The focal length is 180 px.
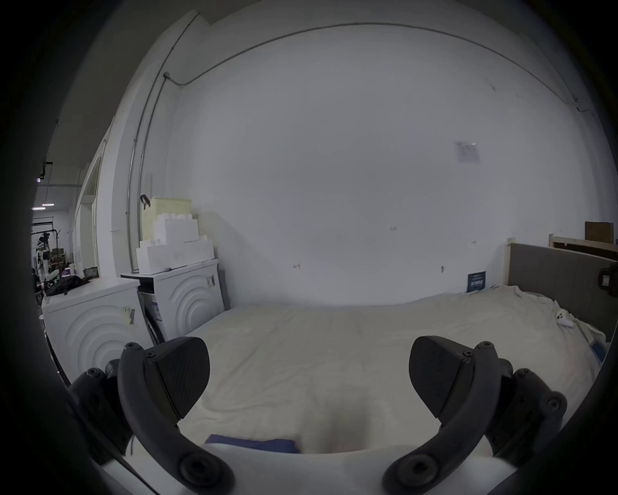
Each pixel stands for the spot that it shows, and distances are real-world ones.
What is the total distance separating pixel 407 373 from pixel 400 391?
84 millimetres

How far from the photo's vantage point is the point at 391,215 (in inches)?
41.07

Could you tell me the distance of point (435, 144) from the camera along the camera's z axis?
35.84 inches

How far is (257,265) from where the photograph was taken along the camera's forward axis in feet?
4.25

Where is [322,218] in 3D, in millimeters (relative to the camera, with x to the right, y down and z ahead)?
(84, -188, 1145)

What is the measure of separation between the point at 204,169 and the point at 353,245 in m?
1.40

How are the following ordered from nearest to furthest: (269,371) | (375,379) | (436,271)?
(375,379) < (269,371) < (436,271)

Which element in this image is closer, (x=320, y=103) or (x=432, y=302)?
(x=432, y=302)

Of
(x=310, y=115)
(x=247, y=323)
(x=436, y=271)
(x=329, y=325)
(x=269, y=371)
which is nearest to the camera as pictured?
(x=269, y=371)

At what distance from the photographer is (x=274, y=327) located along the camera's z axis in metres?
0.87

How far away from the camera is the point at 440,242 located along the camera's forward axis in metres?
0.98

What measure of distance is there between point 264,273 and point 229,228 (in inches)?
17.81

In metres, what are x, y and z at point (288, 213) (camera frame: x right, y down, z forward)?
(-0.138, -0.230, 1.197)

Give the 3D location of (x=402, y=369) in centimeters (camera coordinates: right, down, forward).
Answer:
(30.5, 40.1, 46.4)

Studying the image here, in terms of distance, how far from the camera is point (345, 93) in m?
1.00

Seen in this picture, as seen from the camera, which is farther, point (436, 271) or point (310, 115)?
point (310, 115)

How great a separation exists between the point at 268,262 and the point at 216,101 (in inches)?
65.93

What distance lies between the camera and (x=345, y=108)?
1.02m

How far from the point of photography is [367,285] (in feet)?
3.65

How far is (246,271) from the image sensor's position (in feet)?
4.35

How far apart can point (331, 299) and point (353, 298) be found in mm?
145

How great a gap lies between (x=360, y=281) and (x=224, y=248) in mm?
1045

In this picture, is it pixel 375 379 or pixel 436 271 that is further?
pixel 436 271
